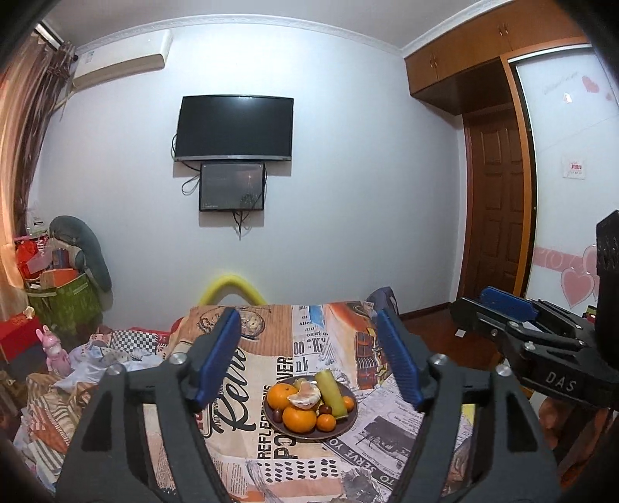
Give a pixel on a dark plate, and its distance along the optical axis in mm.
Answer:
(346, 424), 362 mm

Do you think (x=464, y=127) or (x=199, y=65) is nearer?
(x=199, y=65)

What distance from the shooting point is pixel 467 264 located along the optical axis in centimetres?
195.2

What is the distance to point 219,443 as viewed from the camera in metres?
0.297

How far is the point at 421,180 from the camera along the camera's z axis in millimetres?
1812

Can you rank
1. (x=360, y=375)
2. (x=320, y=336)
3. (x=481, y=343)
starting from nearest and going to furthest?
(x=360, y=375) < (x=320, y=336) < (x=481, y=343)

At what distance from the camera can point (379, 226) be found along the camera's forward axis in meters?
1.743

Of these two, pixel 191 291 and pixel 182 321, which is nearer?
pixel 182 321

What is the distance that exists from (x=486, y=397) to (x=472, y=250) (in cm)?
234.7

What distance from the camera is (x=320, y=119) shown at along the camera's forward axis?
4.814 feet

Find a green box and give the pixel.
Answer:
(66, 306)

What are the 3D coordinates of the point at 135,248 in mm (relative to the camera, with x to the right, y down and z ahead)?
(-1116, -7, 1222)

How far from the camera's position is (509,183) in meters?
1.430

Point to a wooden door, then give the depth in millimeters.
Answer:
(493, 217), 1635 millimeters

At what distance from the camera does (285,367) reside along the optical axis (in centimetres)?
56.2

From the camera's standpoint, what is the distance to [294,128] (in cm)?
142.9

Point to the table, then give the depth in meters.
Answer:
(248, 387), 0.471 meters

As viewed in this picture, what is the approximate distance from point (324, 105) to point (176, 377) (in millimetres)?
1753

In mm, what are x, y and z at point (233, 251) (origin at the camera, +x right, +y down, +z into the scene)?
(-478, 13, 1443)

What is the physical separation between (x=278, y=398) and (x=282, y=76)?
5.780 ft

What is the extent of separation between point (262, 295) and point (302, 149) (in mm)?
999

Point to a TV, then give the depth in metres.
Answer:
(234, 128), 1.249 metres
